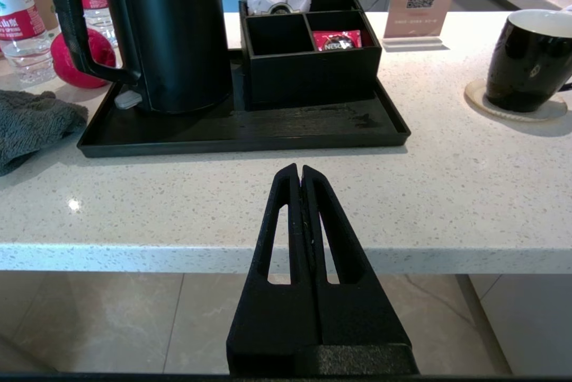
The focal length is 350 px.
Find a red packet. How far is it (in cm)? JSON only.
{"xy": [331, 40], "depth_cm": 47.4}
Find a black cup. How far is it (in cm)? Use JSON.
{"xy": [548, 38], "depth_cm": 36.7}
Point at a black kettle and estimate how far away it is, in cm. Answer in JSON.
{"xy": [169, 31], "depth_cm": 35.9}
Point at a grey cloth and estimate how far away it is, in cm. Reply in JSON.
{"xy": [0, 123], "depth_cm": 33.9}
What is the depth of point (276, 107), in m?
0.436
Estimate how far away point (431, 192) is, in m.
0.333
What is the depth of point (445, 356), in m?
1.041
